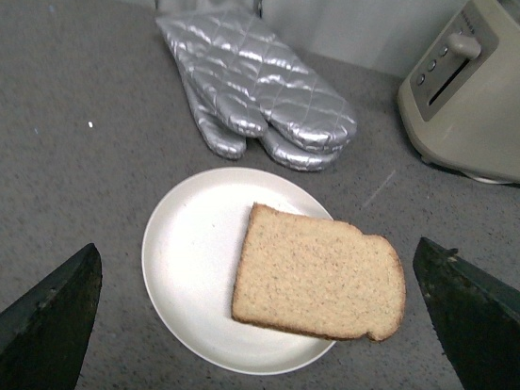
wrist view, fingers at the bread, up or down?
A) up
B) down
B) down
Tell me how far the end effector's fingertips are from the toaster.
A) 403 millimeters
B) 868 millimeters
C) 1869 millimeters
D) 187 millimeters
A) 403 millimeters
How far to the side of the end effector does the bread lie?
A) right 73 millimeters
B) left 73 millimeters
A) right 73 millimeters
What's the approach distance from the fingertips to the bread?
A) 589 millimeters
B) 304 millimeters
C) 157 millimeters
C) 157 millimeters
